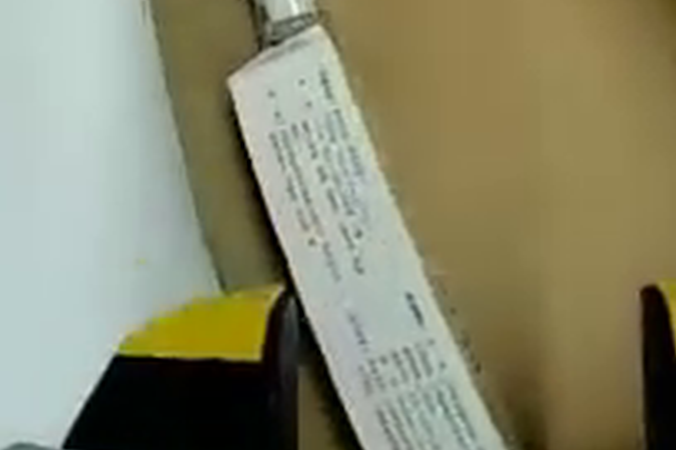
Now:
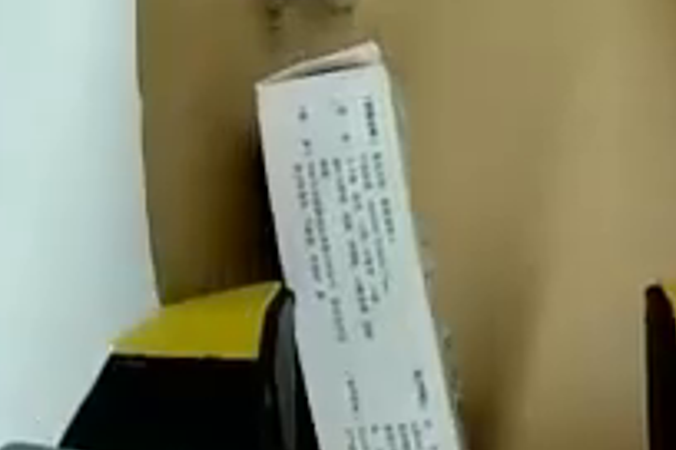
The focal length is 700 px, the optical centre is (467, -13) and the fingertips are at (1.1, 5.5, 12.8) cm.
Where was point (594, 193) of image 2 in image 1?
[582, 164]
